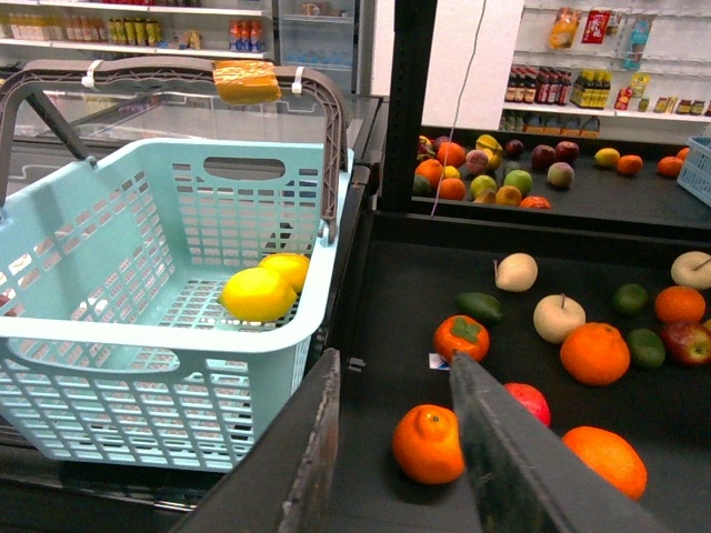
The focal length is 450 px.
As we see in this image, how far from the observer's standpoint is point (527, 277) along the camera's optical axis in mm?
872

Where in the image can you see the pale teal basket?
(133, 366)

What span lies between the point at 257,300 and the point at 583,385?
0.526 m

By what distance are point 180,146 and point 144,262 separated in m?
0.153

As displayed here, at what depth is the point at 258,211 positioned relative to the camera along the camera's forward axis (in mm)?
590

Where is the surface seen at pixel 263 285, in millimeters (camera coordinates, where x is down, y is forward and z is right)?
(16, 513, -105)

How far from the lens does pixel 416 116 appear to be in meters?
0.953

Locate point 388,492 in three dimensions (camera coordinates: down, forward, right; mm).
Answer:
(265, 529, 40)

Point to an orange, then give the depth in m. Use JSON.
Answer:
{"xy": [429, 444], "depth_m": 0.508}

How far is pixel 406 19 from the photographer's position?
0.842m

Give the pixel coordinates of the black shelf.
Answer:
(382, 300)

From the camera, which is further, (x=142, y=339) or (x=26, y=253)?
(x=26, y=253)

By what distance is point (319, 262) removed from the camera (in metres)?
0.314

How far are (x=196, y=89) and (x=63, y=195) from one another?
6.98 inches

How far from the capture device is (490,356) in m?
0.737

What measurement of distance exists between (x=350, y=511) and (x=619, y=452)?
12.47 inches

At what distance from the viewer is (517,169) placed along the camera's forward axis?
4.667 feet

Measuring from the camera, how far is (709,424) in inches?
25.11

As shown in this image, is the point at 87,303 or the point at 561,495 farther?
the point at 87,303

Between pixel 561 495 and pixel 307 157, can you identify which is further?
pixel 307 157
